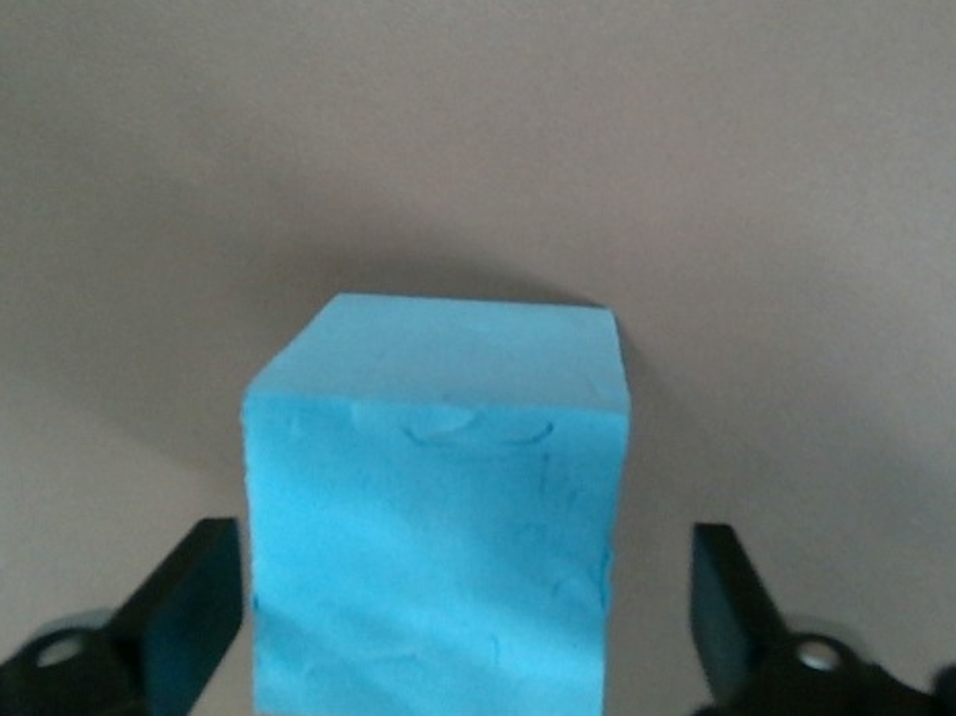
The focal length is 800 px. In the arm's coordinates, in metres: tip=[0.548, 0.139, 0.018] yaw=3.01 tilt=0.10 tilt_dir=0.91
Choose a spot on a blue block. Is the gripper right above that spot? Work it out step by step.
Blue block: pixel (435, 444)
Spot straight below the gripper: (473, 542)
Gap right in the picture: about -0.002 m
Gap up in the picture: about 0.038 m
Picture right, in the arm's axes = (cos(yaw), sin(yaw)) = (cos(3.01), sin(3.01)) = (-0.991, 0.131)
Picture up, in the arm's axes = (-sin(yaw), cos(yaw)) = (-0.131, -0.991)
Move = gap right * picture right + gap up * picture up = -0.002 * (-0.991, 0.131) + 0.038 * (-0.131, -0.991) = (-0.003, -0.038) m
Goal = tip + move = (0.548, 0.139) + (-0.003, -0.038) = (0.545, 0.101) m
Distance to move = sqrt((-0.003)^2 + (-0.038)^2) = 0.038 m
Lined up (within 0.02 m)? 0.038 >= 0.02, so no
